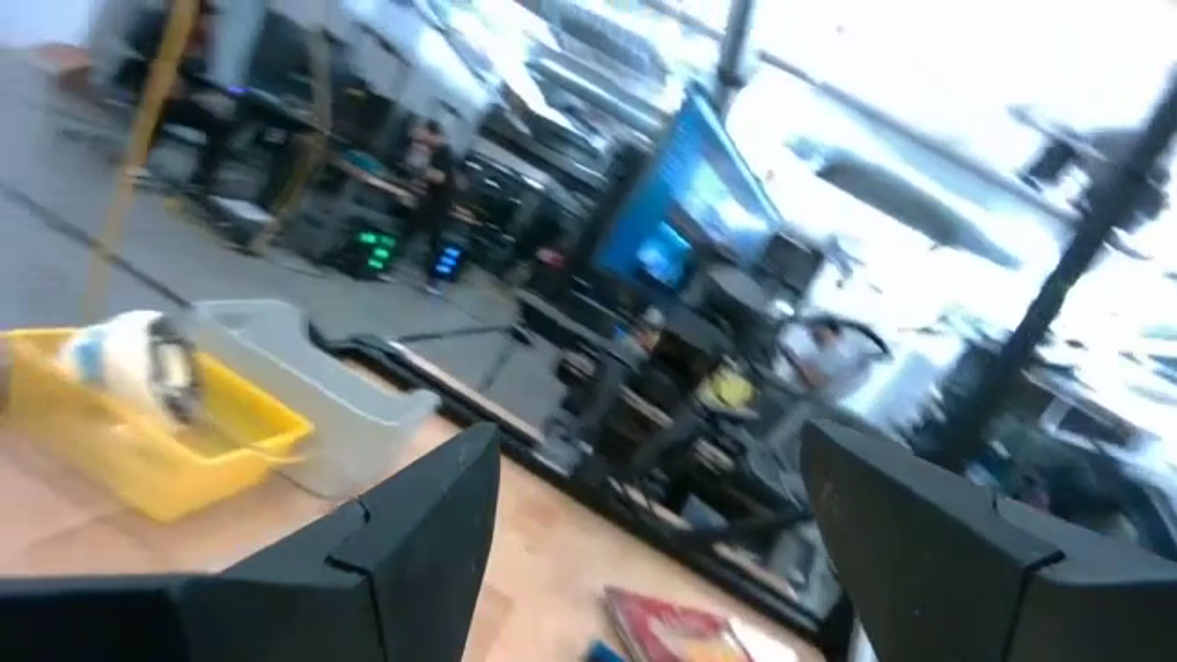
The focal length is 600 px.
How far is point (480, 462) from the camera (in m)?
0.092
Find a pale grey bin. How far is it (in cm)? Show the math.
Position in the image: (365, 416)
Opposite edges: (190, 328), (396, 458)
Size in the image = sqrt((396 - 190)**2 + (458 - 328)**2) = 244 px
Real size ~ 19.0 cm
Distance from the camera = focal length * real size / size in the image = 600 * 19.0 / 244 = 46.7 cm
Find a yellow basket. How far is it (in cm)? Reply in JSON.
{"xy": [170, 475], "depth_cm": 35.6}
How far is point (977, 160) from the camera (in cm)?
381.7
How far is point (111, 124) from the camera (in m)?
4.355
